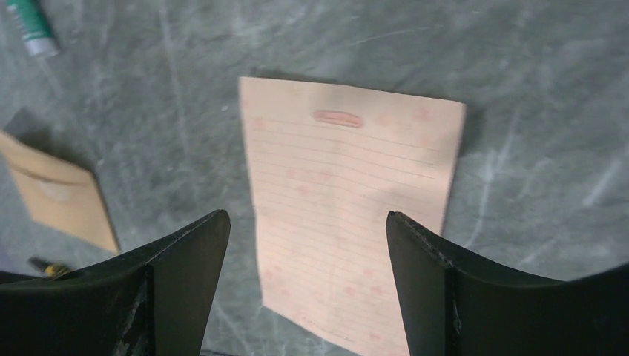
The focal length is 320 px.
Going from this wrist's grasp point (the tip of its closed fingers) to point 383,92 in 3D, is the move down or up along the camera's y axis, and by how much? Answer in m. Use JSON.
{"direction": "up", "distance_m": 0.066}

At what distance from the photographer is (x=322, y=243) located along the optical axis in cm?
24.2

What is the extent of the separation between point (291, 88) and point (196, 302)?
0.139 m

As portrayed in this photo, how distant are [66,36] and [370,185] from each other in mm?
312

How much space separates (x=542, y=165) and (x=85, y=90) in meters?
0.381

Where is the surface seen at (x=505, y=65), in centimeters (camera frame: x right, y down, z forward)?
(8.7, -5.2, 15.0)

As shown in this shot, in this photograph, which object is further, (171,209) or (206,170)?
(171,209)

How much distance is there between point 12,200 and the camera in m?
0.516

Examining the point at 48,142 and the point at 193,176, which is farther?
the point at 48,142

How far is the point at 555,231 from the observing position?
0.167 m

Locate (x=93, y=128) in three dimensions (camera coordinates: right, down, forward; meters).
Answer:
(-0.234, -0.050, 0.330)

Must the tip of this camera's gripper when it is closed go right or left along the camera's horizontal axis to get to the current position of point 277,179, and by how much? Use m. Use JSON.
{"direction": "left", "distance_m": 0.026}

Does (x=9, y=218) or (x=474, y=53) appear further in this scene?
(x=9, y=218)

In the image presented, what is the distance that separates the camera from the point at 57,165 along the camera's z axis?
1.286 ft

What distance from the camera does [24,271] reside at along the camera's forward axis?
630 millimetres

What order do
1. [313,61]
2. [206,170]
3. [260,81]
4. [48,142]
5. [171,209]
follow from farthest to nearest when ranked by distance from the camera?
[48,142] > [171,209] > [206,170] > [260,81] > [313,61]

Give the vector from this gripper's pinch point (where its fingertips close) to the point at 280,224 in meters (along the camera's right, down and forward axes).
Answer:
(-0.026, 0.019, 0.106)

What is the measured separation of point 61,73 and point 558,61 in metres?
0.409

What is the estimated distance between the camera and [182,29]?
0.230 m

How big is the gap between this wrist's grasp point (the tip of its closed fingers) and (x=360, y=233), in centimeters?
8.4

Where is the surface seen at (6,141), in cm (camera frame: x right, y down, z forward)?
(-38.0, -4.3, 38.6)

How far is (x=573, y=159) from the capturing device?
15.2 centimetres

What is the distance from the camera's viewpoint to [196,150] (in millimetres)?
269

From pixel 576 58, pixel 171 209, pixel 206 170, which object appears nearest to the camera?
pixel 576 58

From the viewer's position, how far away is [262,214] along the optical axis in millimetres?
259

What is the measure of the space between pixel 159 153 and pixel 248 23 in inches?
6.14

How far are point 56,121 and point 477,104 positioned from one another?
42.7 cm
